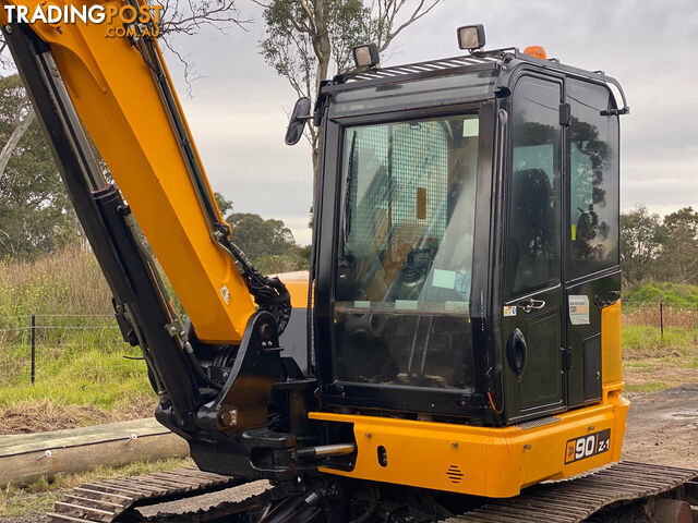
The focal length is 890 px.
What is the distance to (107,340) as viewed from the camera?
41.2 ft

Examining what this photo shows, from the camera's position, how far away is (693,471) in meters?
5.69

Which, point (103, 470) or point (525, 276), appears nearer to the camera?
point (525, 276)

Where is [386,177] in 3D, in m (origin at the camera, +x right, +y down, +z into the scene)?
(0.20, -0.44, 4.64)

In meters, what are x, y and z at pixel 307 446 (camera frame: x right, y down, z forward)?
(-0.23, 0.99, 4.80)

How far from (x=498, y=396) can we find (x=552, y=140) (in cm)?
142

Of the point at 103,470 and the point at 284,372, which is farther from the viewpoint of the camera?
the point at 103,470

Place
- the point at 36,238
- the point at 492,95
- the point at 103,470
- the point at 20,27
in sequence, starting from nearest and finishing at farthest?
the point at 20,27
the point at 492,95
the point at 103,470
the point at 36,238

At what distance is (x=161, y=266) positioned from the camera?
4297 mm

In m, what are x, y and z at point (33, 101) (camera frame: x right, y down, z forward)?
(-1.34, -0.68, 3.81)

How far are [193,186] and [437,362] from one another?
1.46m

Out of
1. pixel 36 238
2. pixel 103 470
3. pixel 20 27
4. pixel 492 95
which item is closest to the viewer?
pixel 20 27

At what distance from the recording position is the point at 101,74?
3830 millimetres

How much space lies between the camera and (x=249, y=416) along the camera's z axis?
439 centimetres

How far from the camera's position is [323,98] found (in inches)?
194

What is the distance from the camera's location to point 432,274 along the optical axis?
14.6ft

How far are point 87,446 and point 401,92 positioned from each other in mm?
4558

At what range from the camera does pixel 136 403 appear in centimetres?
1034

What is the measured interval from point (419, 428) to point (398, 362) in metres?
0.35

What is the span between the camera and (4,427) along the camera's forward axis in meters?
8.70

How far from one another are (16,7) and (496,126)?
2.21 m

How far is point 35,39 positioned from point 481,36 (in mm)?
2162
